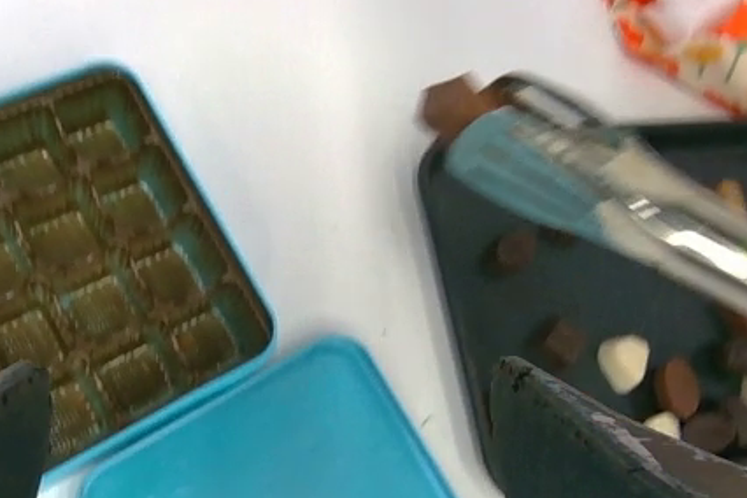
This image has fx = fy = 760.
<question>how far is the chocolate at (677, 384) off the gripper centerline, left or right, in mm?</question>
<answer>Right: 258 millimeters.</answer>
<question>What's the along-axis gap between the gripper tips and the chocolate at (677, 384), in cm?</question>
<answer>17.3 centimeters.</answer>
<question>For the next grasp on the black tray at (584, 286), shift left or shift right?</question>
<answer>Right.</answer>
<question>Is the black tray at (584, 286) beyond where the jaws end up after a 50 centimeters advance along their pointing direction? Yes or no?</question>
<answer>No.</answer>
